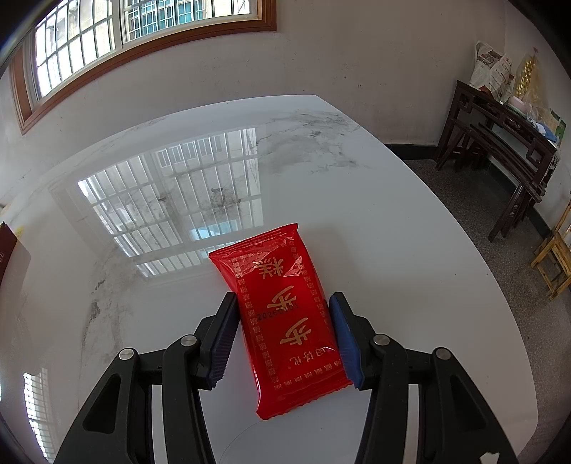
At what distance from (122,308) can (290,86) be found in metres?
1.143

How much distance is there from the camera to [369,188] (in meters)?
0.202

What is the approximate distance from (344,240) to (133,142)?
40.8cm

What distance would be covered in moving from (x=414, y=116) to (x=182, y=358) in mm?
1759

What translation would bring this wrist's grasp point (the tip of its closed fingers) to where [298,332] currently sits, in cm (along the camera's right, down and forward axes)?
(0.5, 0.5, -3.3)

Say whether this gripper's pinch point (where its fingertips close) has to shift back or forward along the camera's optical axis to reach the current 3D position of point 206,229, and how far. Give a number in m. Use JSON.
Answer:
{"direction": "forward", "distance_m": 0.038}

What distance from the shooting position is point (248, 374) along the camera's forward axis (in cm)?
10.2

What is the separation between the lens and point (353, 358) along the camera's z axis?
70 mm

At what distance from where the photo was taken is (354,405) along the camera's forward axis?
90 mm

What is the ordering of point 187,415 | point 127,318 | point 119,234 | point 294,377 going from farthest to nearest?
point 119,234
point 127,318
point 294,377
point 187,415

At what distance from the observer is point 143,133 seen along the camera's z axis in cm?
33.4

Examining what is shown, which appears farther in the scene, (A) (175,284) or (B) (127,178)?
(B) (127,178)

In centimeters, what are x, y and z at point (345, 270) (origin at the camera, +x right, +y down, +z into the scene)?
(4.1, 1.9, 14.4)

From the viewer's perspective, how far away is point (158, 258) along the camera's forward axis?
0.490 ft

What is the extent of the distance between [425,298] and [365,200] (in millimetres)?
102

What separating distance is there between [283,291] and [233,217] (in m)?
0.091

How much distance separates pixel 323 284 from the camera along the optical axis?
138mm

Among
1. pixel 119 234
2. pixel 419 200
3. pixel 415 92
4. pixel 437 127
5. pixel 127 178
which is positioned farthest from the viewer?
pixel 437 127

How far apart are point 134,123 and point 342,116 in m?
0.999

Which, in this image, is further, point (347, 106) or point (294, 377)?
point (347, 106)

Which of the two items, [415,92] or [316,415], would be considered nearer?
[316,415]

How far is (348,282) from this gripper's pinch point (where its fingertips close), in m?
0.043

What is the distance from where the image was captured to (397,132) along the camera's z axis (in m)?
1.271

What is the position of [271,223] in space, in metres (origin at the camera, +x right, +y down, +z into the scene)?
(-0.010, -0.015, 0.171)

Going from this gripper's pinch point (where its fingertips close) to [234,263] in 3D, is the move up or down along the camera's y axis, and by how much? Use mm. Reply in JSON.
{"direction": "up", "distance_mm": 25}

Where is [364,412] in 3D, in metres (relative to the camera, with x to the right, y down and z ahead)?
(0.043, 0.092, 0.087)

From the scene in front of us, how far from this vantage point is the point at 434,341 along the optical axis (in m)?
0.108
